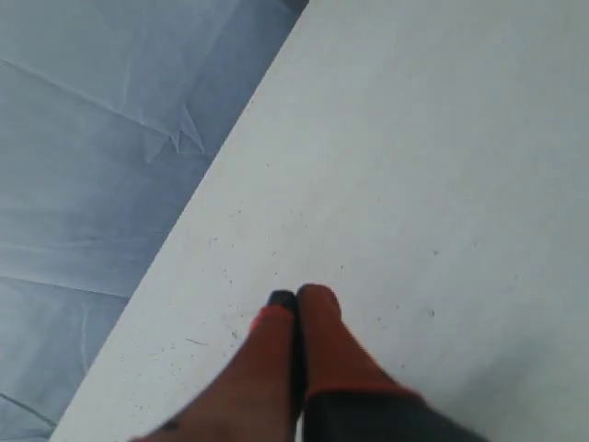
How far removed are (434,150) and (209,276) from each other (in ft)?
0.817

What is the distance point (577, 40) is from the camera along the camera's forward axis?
0.283 meters

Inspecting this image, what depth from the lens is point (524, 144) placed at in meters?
0.282

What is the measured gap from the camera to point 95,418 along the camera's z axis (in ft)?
1.644

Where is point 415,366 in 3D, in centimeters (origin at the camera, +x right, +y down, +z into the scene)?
(7.4, 10.1, 27.8)

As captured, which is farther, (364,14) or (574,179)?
(364,14)

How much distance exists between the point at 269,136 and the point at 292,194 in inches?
3.31

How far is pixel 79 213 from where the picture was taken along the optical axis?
578 millimetres

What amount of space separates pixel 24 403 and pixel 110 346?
0.867ft

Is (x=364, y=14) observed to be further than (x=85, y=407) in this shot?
No

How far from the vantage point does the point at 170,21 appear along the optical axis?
529 mm

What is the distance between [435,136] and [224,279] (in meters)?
0.232

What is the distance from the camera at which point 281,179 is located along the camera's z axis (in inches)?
16.76

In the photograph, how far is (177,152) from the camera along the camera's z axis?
2.005ft

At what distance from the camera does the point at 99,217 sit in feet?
1.956

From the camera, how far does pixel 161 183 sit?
620 millimetres

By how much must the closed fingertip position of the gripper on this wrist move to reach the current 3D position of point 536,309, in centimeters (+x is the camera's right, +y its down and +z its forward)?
(12.8, 2.4, 12.5)

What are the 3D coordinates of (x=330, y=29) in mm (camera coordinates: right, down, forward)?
(37, -171, 454)

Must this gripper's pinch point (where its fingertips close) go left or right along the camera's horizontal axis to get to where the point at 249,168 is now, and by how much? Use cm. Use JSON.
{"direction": "left", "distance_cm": 4.6}

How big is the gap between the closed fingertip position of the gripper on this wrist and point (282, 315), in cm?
2.2

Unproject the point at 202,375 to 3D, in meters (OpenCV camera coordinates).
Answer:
(-0.081, 0.154, 0.407)

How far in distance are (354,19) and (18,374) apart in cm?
64.4

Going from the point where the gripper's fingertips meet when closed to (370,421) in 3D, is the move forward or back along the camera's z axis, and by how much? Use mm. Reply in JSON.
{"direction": "back", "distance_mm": 57}

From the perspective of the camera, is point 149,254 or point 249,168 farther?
point 149,254

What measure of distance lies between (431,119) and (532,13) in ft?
0.307

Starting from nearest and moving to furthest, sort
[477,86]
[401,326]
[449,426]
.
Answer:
[449,426]
[401,326]
[477,86]

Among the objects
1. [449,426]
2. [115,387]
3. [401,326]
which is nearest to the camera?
[449,426]
